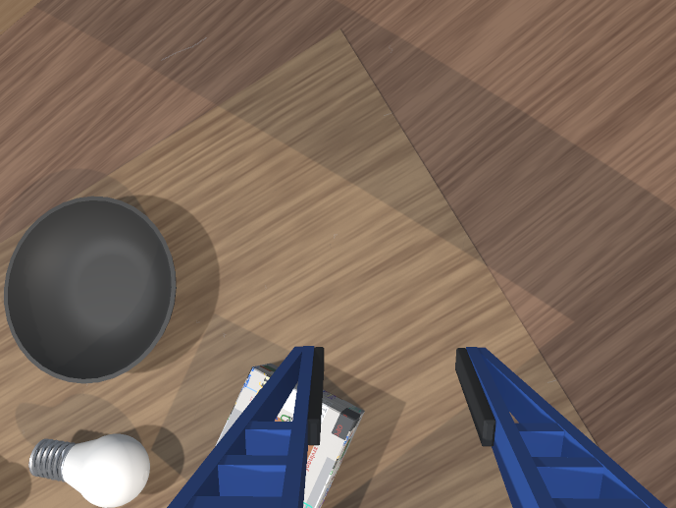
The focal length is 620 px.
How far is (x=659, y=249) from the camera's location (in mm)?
398

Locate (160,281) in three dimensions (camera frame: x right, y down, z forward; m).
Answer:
(-0.128, 0.020, 0.446)

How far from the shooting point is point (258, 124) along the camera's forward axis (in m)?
0.455

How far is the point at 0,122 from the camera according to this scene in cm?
49.5

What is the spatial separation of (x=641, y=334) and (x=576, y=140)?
0.438 ft

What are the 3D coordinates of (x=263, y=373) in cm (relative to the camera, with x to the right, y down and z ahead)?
(-4.7, 7.5, 38.8)

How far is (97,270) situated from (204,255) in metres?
0.082

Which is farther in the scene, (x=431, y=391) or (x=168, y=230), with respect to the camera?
(x=168, y=230)

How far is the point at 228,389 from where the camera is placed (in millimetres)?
436

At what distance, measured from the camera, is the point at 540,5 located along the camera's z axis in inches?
16.92

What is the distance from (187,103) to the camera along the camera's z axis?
1.536 feet

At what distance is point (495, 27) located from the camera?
17.06 inches

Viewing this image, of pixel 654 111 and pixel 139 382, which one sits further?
pixel 139 382

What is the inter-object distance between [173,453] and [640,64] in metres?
0.416

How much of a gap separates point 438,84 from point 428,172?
0.064 m

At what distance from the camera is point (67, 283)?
0.462 m

